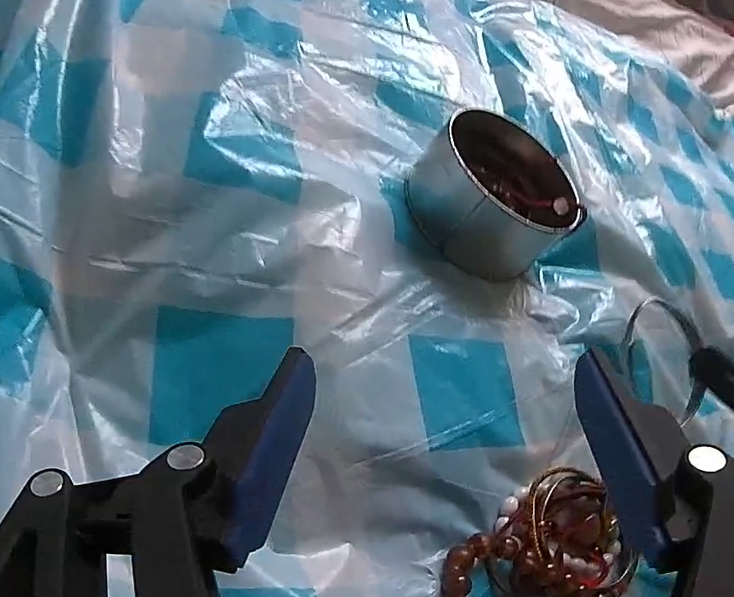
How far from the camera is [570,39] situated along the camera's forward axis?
1.675 feet

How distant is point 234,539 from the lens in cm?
7.1

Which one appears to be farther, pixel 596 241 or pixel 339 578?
pixel 596 241

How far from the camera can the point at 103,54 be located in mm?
208

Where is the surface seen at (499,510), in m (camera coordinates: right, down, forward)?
(0.057, 0.099, 0.214)

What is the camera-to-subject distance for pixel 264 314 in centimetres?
20.6

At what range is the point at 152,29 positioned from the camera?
0.800 ft

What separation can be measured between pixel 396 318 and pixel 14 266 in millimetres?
170

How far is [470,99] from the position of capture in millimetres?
371

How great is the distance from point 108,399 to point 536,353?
8.30 inches

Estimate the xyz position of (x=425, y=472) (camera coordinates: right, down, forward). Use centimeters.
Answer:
(2.3, 7.4, 20.6)

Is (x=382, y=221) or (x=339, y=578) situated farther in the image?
(x=382, y=221)

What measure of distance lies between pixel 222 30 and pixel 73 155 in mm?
126

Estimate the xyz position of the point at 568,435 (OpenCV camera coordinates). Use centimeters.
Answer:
(10.3, 7.5, 24.7)

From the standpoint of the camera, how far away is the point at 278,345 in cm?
20.4

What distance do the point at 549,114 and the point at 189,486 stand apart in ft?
1.338

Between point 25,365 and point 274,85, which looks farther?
point 274,85

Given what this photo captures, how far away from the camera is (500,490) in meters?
0.217

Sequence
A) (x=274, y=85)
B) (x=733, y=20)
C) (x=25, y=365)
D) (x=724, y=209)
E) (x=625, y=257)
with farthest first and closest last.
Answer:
1. (x=733, y=20)
2. (x=724, y=209)
3. (x=625, y=257)
4. (x=274, y=85)
5. (x=25, y=365)

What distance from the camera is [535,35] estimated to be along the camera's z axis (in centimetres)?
46.7

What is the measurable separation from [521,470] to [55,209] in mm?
240

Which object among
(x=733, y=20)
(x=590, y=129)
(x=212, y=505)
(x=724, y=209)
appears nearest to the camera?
(x=212, y=505)

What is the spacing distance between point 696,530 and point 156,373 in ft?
0.593
